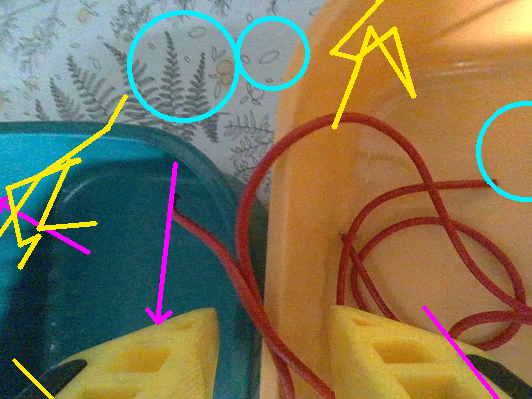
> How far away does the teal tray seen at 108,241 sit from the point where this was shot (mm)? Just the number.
187
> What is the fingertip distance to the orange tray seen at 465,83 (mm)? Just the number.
119
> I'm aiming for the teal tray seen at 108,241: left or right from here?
left
